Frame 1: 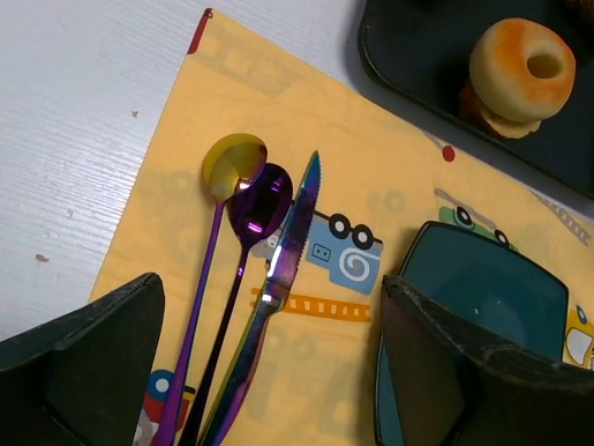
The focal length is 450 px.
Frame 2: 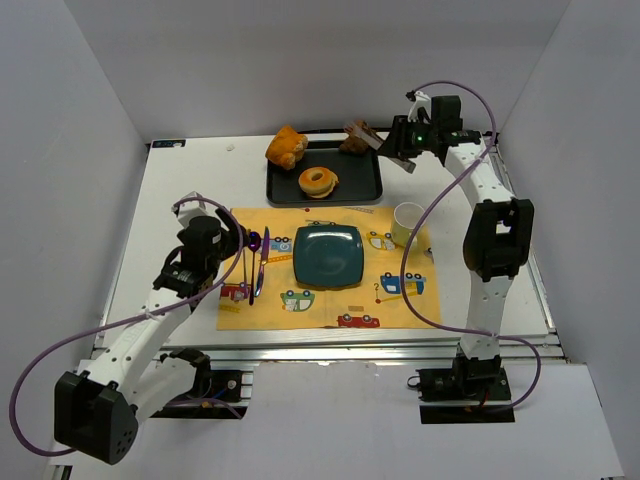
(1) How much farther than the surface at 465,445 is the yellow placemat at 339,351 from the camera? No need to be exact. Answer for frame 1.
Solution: approx. 243 mm
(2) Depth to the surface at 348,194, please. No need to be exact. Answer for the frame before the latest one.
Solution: approx. 344 mm
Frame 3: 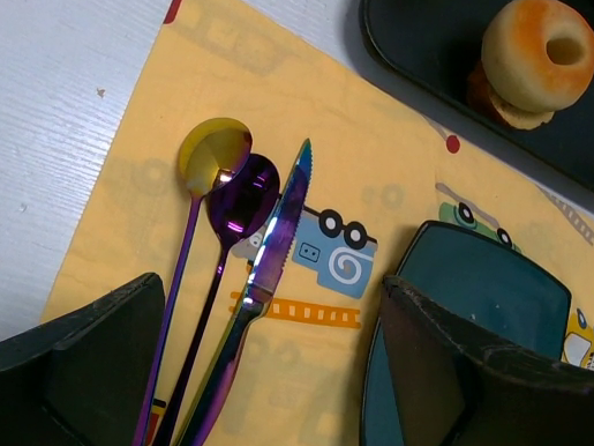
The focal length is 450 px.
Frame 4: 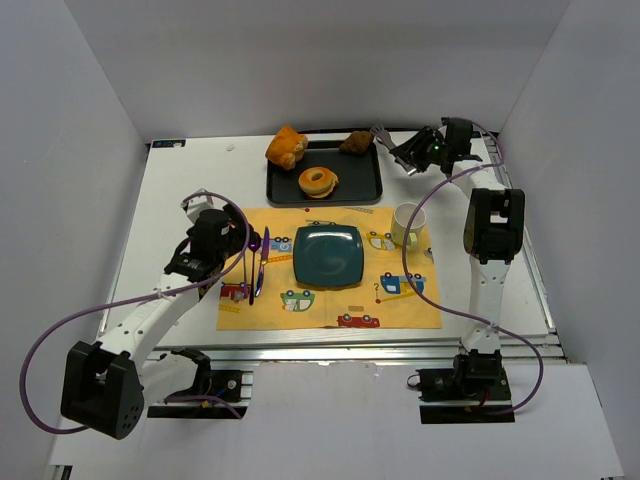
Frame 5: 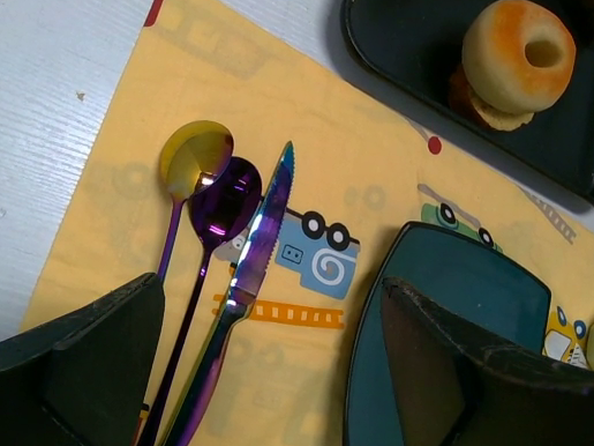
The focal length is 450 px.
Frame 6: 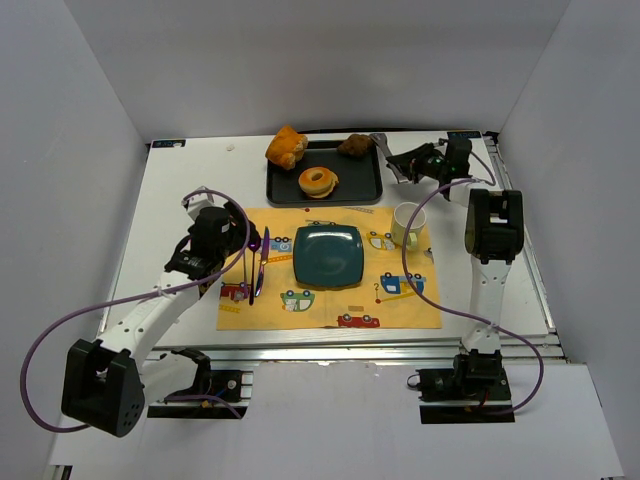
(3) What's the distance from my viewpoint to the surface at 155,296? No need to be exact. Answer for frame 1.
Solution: approx. 137 mm
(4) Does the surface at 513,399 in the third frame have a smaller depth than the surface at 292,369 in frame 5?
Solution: yes
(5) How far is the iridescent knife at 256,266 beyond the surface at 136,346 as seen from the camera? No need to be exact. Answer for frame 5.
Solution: approx. 166 mm
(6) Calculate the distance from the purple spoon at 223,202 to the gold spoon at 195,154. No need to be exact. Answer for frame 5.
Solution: approx. 32 mm
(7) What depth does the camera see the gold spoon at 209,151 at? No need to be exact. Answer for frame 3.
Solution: approx. 258 mm
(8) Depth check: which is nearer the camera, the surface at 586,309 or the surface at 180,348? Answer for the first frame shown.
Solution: the surface at 180,348
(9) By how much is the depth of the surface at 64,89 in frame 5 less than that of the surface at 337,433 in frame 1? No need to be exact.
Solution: 71 mm
